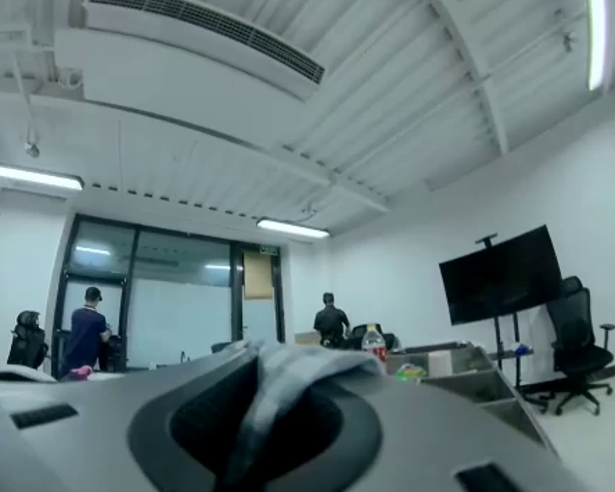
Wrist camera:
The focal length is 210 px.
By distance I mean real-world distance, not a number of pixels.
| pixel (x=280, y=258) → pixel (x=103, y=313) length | 3.1 meters |
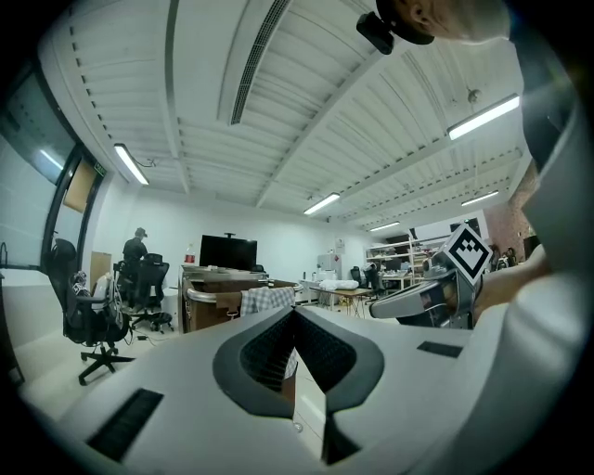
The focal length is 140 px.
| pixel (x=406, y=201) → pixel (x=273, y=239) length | 3.9 meters |
